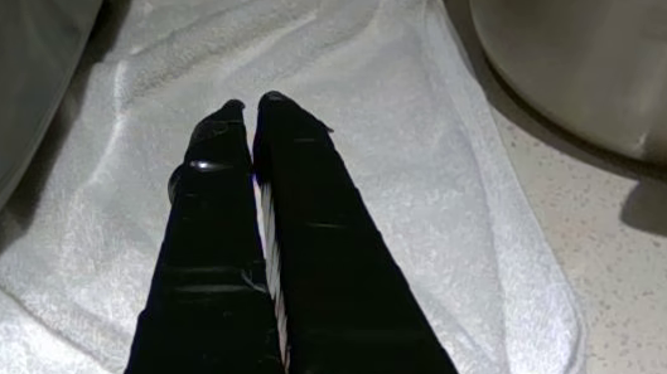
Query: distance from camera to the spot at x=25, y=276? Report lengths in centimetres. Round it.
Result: It's about 36 centimetres away.
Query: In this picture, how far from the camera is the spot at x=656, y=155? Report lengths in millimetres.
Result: About 463 millimetres from the camera.
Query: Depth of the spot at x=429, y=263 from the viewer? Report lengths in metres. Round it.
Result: Estimated at 0.40 metres.
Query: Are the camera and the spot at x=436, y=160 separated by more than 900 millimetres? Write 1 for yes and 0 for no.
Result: 0
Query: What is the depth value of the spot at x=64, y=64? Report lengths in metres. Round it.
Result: About 0.38 metres from the camera.
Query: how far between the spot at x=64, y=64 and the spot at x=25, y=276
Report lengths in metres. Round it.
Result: Roughly 0.10 metres in a straight line.
